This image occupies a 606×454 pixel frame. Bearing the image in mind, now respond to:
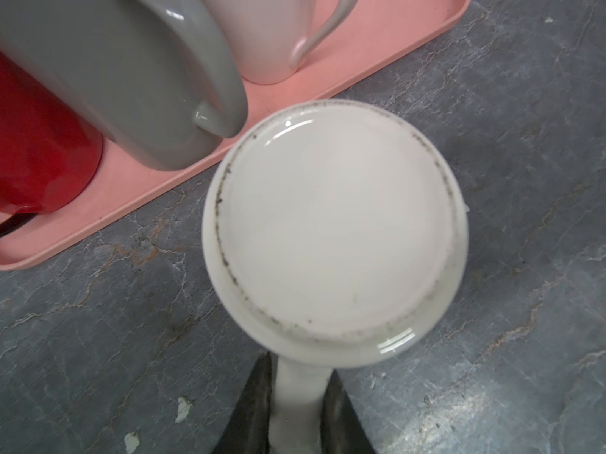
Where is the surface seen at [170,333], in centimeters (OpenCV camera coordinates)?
(-7.7, 5.8, 14.6)

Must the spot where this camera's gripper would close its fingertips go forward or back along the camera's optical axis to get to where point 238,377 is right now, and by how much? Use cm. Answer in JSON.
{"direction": "forward", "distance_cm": 4.3}

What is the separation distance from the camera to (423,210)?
0.07 metres

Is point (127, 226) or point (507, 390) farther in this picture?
point (127, 226)

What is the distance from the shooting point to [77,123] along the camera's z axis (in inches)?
6.15

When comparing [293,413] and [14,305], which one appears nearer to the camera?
[293,413]

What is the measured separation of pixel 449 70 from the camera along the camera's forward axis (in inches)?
7.34

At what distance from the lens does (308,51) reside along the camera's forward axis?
15.9cm

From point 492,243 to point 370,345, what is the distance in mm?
128

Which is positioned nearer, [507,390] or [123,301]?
[507,390]

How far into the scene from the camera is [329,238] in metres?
0.07

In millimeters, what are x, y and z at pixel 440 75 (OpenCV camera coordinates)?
(99, -102, 185)

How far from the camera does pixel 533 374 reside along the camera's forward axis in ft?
0.43

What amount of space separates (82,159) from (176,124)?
7.9 cm

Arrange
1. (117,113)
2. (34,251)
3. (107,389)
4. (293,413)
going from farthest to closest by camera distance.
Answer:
(34,251) → (107,389) → (117,113) → (293,413)

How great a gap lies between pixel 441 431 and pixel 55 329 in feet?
0.73

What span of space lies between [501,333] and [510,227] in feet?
0.19

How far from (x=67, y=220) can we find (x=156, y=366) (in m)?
0.11

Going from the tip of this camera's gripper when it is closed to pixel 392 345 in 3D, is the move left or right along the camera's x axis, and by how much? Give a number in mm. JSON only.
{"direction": "right", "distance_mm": 26}

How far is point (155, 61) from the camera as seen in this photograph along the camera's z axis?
10.8 cm

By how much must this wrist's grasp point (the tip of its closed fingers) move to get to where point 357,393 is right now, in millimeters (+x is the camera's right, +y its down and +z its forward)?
(32, 31, 38)

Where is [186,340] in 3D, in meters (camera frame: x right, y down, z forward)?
(-0.067, 0.061, 0.144)

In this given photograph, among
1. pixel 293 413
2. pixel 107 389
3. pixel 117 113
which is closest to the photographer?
pixel 293 413

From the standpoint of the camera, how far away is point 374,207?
7.6 cm

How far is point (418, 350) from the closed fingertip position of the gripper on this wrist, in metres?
0.08

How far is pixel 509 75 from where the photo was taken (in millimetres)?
183

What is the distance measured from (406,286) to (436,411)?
0.332ft
